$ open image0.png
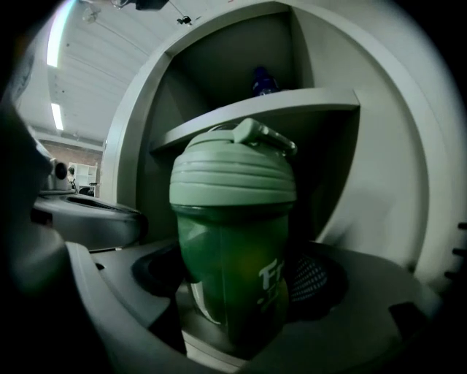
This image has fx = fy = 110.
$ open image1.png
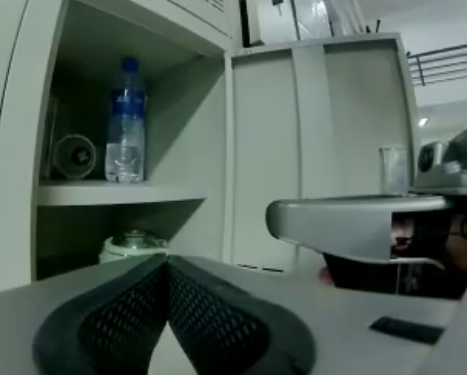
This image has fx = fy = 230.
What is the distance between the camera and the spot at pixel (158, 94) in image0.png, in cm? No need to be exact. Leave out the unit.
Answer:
15
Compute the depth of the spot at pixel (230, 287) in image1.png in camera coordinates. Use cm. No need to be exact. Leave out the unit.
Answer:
8
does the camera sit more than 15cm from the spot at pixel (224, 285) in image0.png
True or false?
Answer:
false
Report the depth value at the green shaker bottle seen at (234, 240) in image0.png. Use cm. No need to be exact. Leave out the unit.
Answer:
6
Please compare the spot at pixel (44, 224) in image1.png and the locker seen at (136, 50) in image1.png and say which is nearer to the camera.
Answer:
locker seen at (136, 50) in image1.png
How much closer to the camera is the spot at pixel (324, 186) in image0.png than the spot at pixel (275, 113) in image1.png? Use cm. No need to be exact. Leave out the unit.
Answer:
15
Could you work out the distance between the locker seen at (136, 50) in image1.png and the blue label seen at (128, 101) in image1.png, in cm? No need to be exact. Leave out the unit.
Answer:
9
